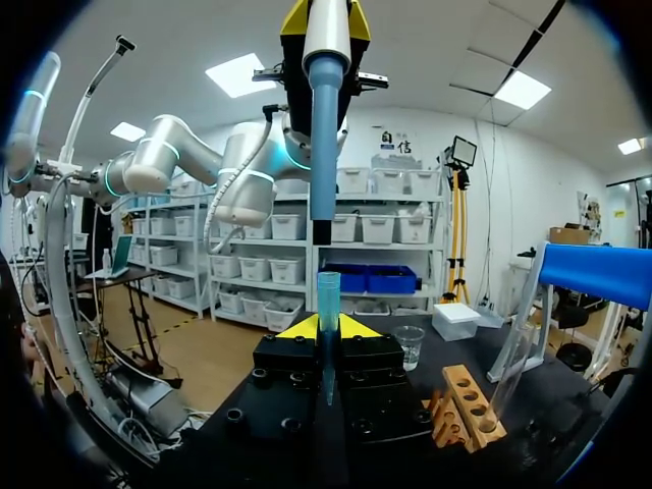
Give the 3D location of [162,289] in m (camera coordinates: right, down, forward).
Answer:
(-2.366, 0.733, 2.279)

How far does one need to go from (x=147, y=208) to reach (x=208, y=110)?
1.64 m

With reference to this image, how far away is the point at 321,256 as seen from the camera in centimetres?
210.7

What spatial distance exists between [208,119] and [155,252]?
2.04 meters

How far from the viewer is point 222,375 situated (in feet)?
3.87

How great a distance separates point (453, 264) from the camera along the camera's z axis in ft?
5.01

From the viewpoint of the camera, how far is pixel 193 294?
2446 millimetres

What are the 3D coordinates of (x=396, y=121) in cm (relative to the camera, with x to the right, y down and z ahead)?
(80.6, -141.4, 226.0)

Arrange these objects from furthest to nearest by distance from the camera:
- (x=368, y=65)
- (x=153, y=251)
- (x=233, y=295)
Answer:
(x=153, y=251), (x=233, y=295), (x=368, y=65)

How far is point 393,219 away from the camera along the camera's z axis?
1.68 m

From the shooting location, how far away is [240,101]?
2126 mm

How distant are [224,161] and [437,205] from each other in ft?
7.01

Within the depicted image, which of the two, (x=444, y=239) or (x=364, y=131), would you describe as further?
(x=364, y=131)

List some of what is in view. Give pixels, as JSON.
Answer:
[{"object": "glass beaker", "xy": [410, 345]}]

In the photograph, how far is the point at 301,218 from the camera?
6.537ft

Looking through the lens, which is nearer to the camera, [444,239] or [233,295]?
[444,239]

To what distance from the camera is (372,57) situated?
1423 mm

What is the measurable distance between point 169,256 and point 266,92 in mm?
2512
